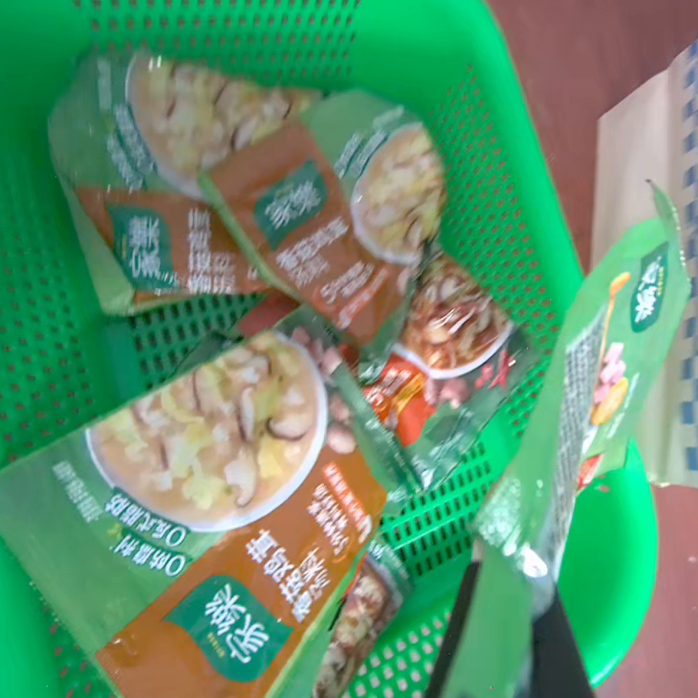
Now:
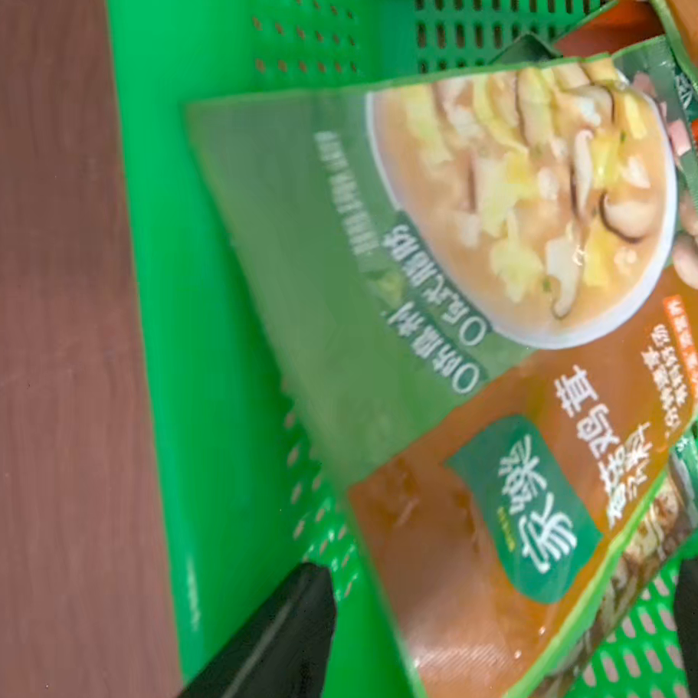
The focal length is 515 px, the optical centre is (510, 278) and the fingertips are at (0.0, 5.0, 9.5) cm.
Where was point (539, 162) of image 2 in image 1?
[213, 422]
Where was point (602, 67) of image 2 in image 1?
[263, 339]
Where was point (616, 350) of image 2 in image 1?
[289, 511]
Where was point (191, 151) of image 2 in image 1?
out of view
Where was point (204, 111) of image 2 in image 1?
out of view
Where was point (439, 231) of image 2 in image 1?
[143, 488]
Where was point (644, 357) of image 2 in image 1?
[309, 509]
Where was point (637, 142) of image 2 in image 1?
[293, 378]
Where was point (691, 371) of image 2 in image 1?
[348, 505]
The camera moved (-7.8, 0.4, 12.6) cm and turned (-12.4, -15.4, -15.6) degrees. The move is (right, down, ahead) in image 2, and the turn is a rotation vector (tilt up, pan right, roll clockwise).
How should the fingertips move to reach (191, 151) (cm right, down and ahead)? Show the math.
Match in image 1: out of view, so can't triangulate
Depth ≈ 7.9 cm
Right of the camera ≈ -4.9 cm
Down from the camera ≈ -1.8 cm
Offset = (right, down, depth) - fingertips = (-4.9, -1.8, 7.9) - (0.0, 5.0, 9.5) = (-4.9, -6.8, -1.6) cm
Would closing now pinch that exact spot? no
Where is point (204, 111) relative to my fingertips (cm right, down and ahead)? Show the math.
Match in image 1: out of view, so can't triangulate
Depth ≈ 8.0 cm
Right of the camera = (x - centre x) × depth / focal length = (204 - 510) × 8.0 / 515 = -4.8 cm
Down from the camera = (y - centre y) × depth / focal length = (111 - 278) × 8.0 / 515 = -2.6 cm
Offset = (right, down, depth) - fingertips = (-4.8, -2.6, 8.0) - (0.0, 5.0, 9.5) = (-4.8, -7.6, -1.5) cm
Would closing now pinch that exact spot? no
